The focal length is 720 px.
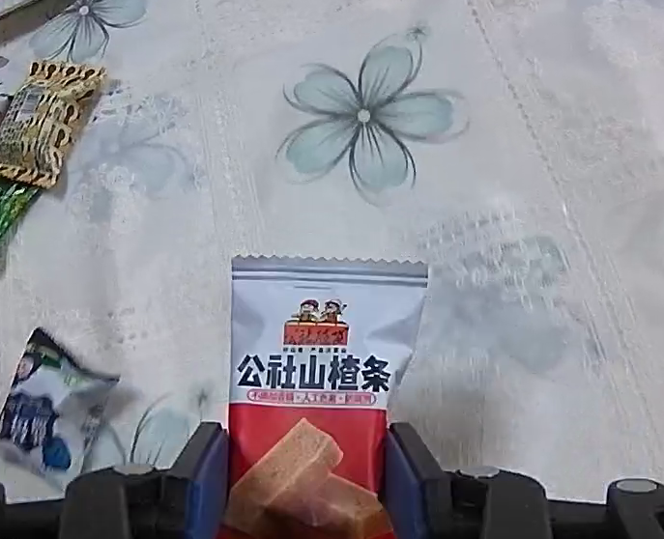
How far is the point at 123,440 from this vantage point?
275 millimetres

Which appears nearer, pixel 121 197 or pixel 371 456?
pixel 371 456

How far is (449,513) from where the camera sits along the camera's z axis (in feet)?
0.322

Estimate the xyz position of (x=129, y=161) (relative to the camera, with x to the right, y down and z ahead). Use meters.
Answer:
(-0.096, -0.051, 0.331)

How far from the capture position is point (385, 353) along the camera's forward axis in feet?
0.500

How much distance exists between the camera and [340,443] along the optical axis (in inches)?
5.74

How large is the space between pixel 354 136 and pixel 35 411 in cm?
17.4

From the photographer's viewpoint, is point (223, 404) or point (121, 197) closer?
point (223, 404)

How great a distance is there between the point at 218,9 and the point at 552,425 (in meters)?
0.261

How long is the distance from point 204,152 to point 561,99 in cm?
15.9

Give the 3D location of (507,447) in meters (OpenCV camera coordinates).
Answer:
(0.062, 0.062, 0.242)

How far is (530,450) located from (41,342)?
19.5 centimetres

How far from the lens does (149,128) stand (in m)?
0.336

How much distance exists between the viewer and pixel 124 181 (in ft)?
1.070

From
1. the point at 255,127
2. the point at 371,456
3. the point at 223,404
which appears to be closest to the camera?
the point at 371,456

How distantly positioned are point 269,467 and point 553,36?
243 mm

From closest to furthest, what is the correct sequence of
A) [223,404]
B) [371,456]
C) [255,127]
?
[371,456] → [223,404] → [255,127]

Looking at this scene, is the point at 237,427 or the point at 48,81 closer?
the point at 237,427

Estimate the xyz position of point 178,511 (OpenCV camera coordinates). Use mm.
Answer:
(-22, 35, 99)

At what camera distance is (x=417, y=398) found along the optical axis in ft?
0.842

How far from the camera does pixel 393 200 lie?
0.950 feet

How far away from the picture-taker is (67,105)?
33.7 cm

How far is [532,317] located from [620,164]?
0.074m
